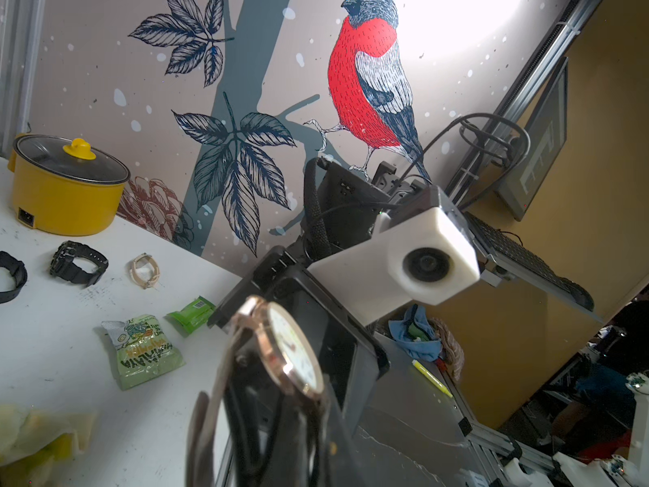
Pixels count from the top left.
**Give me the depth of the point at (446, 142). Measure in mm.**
673

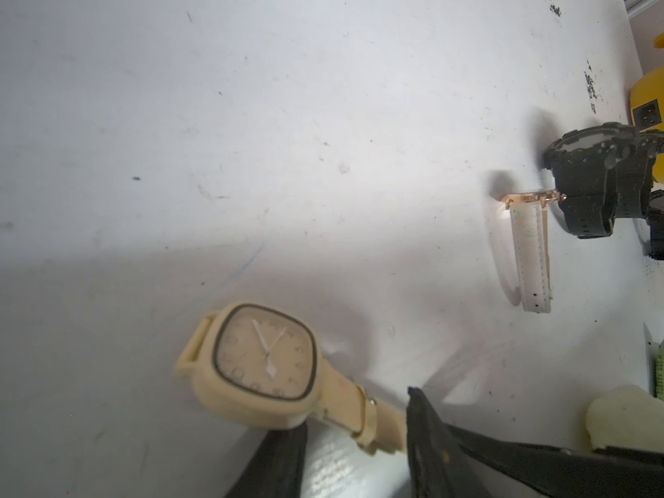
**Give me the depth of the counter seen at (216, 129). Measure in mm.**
96

